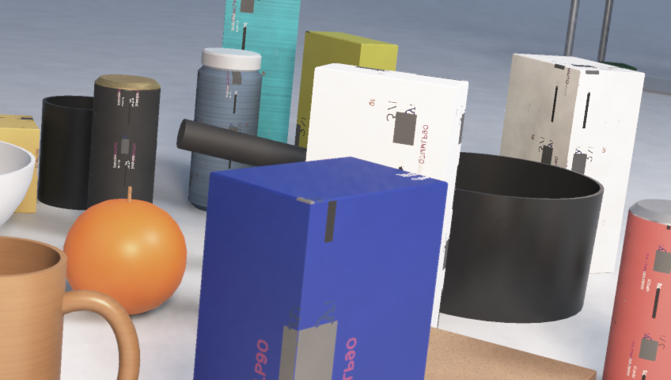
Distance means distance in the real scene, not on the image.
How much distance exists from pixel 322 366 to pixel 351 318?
0.03 m

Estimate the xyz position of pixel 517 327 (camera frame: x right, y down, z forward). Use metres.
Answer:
(0.133, 0.100, 0.877)

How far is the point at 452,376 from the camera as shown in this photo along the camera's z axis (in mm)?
674

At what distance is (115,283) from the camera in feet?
2.56

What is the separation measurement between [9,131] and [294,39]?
11.35 inches

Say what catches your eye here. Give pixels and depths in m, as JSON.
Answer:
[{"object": "pot", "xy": [488, 233], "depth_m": 0.869}]

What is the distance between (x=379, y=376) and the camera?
0.55m

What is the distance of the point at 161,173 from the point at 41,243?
689mm

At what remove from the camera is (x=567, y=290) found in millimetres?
902

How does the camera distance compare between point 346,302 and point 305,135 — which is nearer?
point 346,302

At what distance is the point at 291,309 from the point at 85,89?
52.50 inches

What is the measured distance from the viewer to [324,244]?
50.0 cm

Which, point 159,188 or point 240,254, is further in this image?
point 159,188

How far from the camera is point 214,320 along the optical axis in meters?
0.53

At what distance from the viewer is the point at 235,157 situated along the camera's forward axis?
0.87m

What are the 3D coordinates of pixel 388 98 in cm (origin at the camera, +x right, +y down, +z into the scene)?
(3.4, -5.8, 75.8)

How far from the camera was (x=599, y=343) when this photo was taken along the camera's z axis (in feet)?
2.82

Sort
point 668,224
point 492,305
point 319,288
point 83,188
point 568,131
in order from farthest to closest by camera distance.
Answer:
point 83,188 → point 568,131 → point 492,305 → point 668,224 → point 319,288
